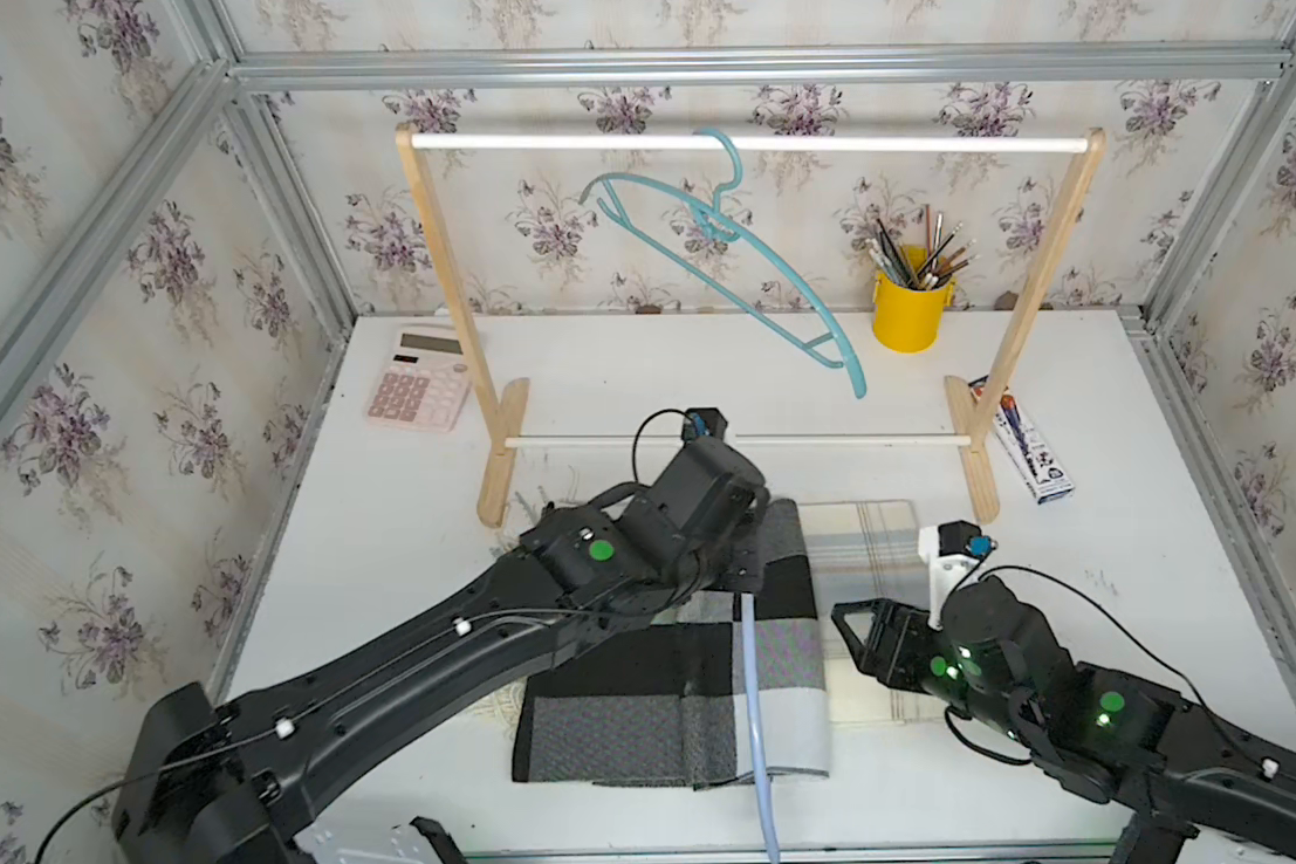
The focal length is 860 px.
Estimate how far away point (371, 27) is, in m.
0.957
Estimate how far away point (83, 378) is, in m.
0.779
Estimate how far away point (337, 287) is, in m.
1.209
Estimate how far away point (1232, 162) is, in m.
1.068
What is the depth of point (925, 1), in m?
0.950
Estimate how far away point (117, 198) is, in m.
0.785
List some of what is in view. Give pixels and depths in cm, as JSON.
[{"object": "teal clothes hanger", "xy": [811, 349], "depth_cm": 82.1}, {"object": "yellow pencil cup", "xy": [907, 320], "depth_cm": 116.7}, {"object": "pencils in cup", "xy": [941, 256], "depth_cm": 114.1}, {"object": "blue white pencil box", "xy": [1046, 477], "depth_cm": 104.5}, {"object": "pink calculator", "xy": [420, 381], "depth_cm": 112.9}]
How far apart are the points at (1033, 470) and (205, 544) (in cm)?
96.5
